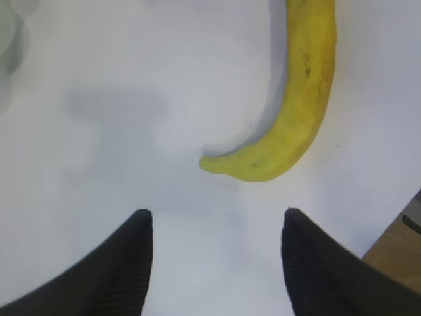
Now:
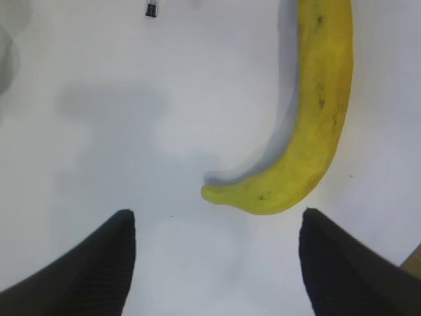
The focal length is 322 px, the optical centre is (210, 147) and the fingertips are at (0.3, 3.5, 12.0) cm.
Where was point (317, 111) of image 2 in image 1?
[304, 80]
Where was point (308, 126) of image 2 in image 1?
[295, 95]
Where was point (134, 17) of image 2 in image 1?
out of view
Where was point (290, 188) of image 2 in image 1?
[280, 155]
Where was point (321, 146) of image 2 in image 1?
[307, 114]
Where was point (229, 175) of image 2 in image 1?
[225, 147]
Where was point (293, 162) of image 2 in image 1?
[283, 129]
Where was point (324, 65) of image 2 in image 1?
[309, 36]
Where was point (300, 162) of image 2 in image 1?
[289, 129]
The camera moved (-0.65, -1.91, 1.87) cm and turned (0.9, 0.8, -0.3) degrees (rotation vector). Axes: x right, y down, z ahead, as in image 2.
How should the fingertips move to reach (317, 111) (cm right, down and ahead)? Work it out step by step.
Match in image 1: (304, 80)
Lens distortion: small
Without the rotation = (304, 80) rotated by (-0.9, -0.8, 0.3) degrees = (299, 86)
Shift in y = 86 − 111 = -25 px
Pixels from centre = 86 − 147 = -61 px
Depth = (focal length × move down − pixels from centre × move ahead) / shift = (322 × (-1.91) − (-61) × 1.87) / (-25) = (-615.02 − (-114.07)) / (-25) = -500.95 / (-25) = 20.0 cm
Right of the camera = (x − centre x) × depth / focal length = (317 − 210) × 20.0 / 322 = 6.6 cm
Down from the camera = (y − centre y) × depth / focal length = (111 − 147) × 20.0 / 322 = -2.2 cm
Offset = (right, down, depth) − fingertips = (6.6, -2.2, 20.0) − (0.3, 3.5, 12.0) = (6.3, -5.7, 8.0) cm
Between the fingers? no
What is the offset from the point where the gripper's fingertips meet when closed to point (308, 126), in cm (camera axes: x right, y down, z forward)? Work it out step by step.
Match in image 1: (295, 95)
Lens distortion: small
Without the rotation = (295, 95) rotated by (-0.9, -0.8, 0.3) degrees = (290, 101)
Shift in y = 101 − 126 = -25 px
Pixels from centre = 101 − 147 = -46 px
Depth = (focal length × move down − pixels from centre × move ahead) / shift = (322 × (-1.91) − (-46) × 1.87) / (-25) = (-615.02 − (-86.02)) / (-25) = -529 / (-25) = 21.2 cm
Right of the camera = (x − centre x) × depth / focal length = (308 − 210) × 21.2 / 322 = 6.5 cm
Down from the camera = (y − centre y) × depth / focal length = (126 − 147) × 21.2 / 322 = -1.4 cm
Offset = (right, down, depth) − fingertips = (6.5, -1.4, 21.2) − (0.3, 3.5, 12.0) = (6.2, -4.9, 9.2) cm
Between the fingers? no
